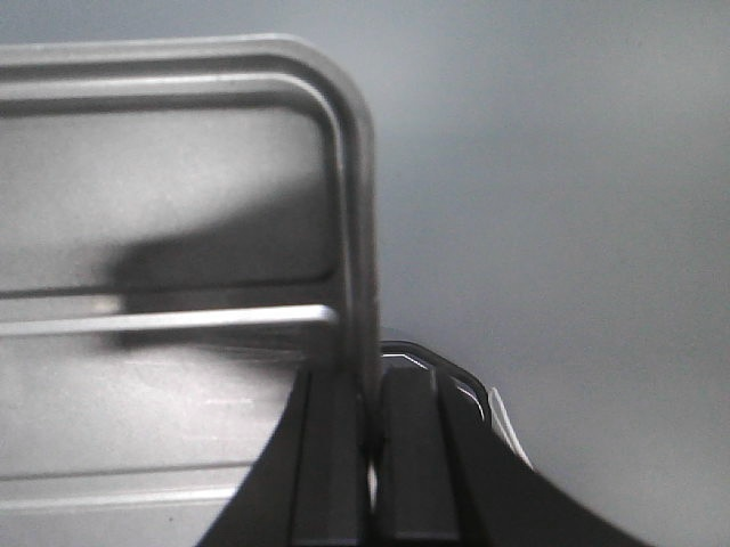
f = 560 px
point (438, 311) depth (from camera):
96.6cm
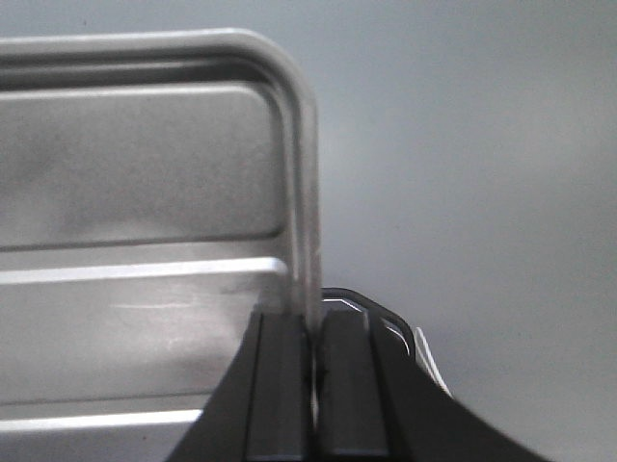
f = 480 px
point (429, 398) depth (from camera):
7.9cm
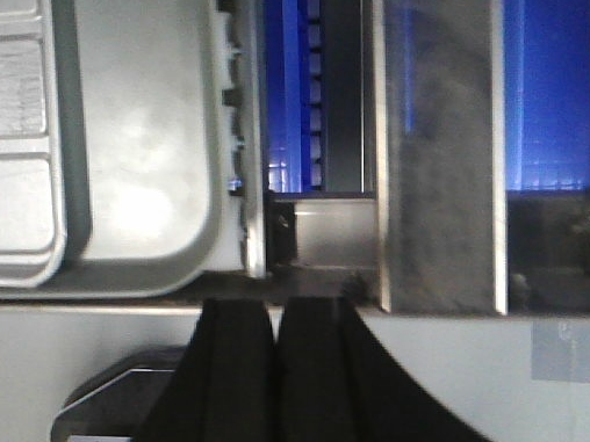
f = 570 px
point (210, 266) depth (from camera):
20.4cm
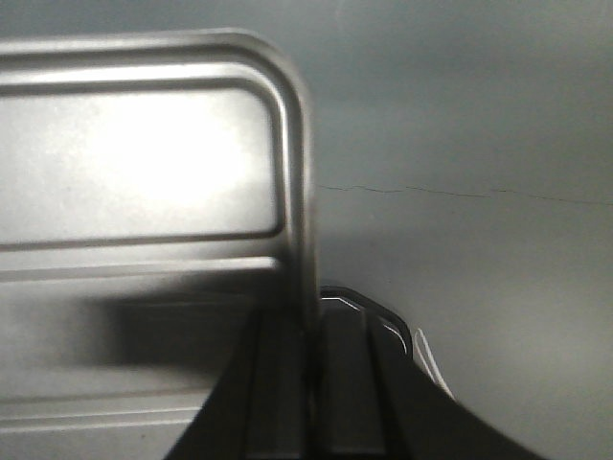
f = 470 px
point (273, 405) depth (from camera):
7.7cm
